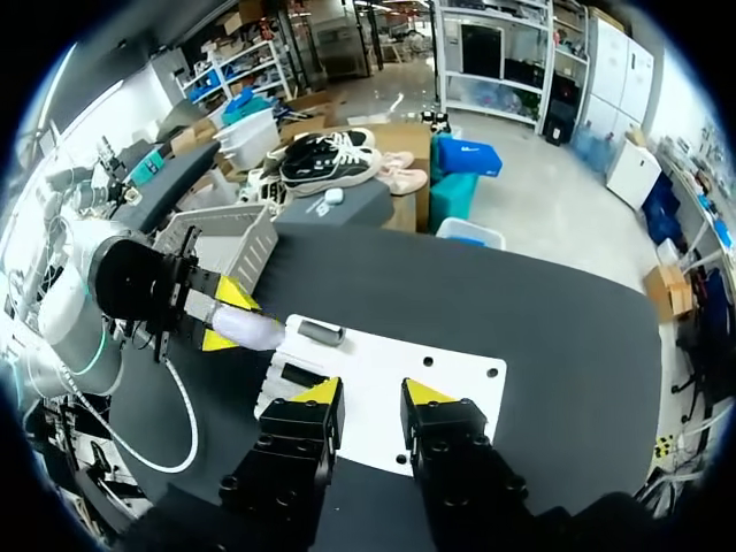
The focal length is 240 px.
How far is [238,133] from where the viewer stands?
1.168 metres

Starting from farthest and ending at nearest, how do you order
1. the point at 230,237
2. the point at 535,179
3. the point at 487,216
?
the point at 535,179
the point at 487,216
the point at 230,237

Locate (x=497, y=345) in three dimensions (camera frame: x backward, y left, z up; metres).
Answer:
(-0.277, -0.160, -0.073)

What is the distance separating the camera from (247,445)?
9.97 inches

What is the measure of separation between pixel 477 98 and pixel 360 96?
6.079ft

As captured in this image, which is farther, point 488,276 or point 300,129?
point 300,129

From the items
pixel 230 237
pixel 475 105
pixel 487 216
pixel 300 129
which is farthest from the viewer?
pixel 475 105

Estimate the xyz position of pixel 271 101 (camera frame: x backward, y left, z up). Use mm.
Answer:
(-2297, 1340, 2480)

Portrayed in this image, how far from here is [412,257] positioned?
364mm

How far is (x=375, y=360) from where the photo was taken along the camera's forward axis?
0.287 metres

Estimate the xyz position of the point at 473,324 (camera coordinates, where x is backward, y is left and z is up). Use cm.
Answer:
(-29.7, -13.1, -4.7)

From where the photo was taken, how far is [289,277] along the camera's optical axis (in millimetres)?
381

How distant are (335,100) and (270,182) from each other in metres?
2.020

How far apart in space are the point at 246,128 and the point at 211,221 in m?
1.293

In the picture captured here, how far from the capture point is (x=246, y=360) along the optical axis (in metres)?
0.318

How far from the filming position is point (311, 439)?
0.227 ft

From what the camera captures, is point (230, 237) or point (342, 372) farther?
point (230, 237)

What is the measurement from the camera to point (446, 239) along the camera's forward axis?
0.371 metres

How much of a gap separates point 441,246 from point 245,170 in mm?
1657

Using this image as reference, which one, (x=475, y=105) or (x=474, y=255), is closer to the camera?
(x=474, y=255)

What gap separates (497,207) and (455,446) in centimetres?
166.5

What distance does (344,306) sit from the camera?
1.113 feet

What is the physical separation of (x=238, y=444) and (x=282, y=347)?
16.6cm
